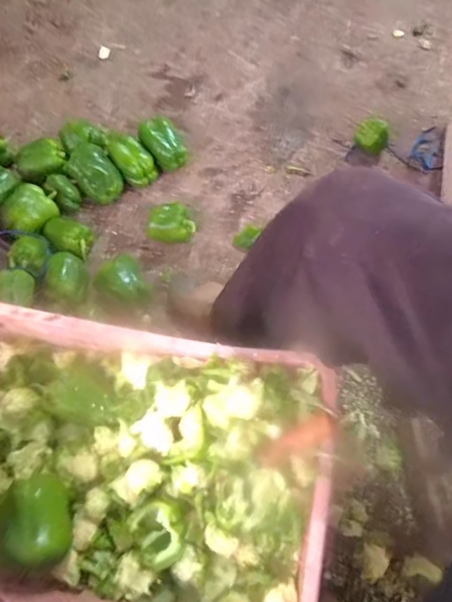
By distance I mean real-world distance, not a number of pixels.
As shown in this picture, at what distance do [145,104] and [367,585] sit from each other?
1.213 metres

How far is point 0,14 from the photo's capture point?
1.245 m

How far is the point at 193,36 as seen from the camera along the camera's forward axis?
4.123 feet

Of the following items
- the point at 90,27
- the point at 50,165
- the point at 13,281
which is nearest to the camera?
the point at 13,281

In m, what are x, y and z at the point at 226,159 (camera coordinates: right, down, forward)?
(0.004, -0.352, 1.033)

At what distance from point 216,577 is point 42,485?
0.242 meters

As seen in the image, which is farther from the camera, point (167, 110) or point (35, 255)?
point (167, 110)

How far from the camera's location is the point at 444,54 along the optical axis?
1216 millimetres

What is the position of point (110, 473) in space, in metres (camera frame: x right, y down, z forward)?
(-0.155, 0.233, 0.538)

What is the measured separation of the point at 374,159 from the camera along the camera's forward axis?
102.2 centimetres

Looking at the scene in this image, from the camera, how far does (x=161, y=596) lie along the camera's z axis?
0.430 meters

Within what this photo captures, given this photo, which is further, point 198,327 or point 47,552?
point 198,327

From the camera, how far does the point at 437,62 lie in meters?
1.203

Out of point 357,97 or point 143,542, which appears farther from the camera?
point 357,97

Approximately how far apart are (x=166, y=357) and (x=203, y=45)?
42.80 inches

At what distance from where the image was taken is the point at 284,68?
1.159 metres

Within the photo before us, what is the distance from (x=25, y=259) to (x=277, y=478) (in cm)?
64.2

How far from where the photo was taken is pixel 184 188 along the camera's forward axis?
99.2 cm

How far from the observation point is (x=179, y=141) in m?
0.976

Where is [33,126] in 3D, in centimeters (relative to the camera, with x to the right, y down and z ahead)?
(-49.0, -44.2, 108.3)

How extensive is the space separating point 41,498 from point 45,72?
1115 mm

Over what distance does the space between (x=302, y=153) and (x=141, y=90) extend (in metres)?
0.487

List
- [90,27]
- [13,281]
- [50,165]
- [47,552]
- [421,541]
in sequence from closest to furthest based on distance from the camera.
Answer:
1. [47,552]
2. [421,541]
3. [13,281]
4. [50,165]
5. [90,27]
